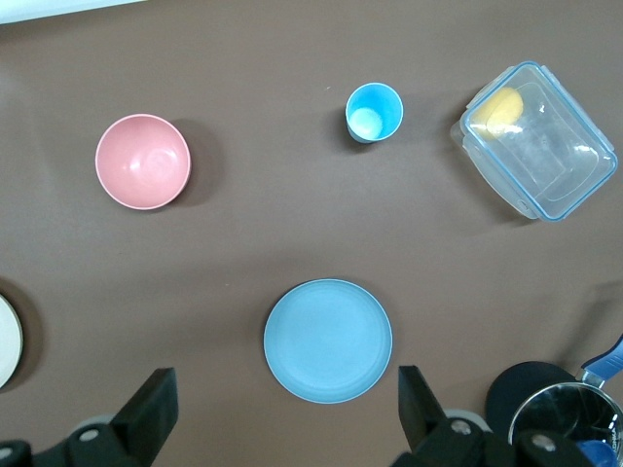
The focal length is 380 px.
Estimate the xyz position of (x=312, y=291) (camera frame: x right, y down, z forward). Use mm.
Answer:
(-2, 89, 595)

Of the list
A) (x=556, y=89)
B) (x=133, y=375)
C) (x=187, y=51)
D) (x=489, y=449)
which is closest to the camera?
(x=489, y=449)

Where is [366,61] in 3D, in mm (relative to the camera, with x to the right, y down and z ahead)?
(80, -264, 572)

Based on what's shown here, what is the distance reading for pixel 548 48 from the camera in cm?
56.9

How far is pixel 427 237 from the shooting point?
23.33 inches

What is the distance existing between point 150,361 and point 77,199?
28.3 centimetres

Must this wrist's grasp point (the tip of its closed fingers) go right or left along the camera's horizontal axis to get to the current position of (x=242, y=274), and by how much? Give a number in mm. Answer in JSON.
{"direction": "left", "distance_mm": 102}

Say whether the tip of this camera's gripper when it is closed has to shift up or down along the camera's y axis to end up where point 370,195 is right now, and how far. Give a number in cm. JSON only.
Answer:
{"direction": "up", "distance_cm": 12.2}

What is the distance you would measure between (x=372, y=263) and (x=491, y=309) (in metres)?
0.206

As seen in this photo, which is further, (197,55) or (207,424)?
(207,424)

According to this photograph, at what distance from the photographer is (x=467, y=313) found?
60.1cm

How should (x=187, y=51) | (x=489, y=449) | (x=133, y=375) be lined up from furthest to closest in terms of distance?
1. (x=133, y=375)
2. (x=187, y=51)
3. (x=489, y=449)

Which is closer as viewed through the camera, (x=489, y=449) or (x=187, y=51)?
(x=489, y=449)

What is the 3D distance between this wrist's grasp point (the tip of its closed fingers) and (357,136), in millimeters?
433

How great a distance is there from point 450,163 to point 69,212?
60.3cm

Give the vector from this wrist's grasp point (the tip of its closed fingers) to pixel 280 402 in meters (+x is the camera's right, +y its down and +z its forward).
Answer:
(-0.043, 0.214, 0.449)

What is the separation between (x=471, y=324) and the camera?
0.603 metres

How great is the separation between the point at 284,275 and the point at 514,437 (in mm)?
419

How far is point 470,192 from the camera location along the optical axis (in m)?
0.587

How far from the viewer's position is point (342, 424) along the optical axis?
61.5cm

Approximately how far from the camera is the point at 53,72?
575mm

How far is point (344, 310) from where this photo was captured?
1.961 feet

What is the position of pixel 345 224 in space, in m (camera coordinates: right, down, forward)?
(0.049, -0.017, 0.591)

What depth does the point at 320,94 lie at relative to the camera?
576 mm

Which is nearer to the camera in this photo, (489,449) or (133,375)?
(489,449)

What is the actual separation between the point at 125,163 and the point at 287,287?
312 mm

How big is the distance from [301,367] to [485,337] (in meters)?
0.300
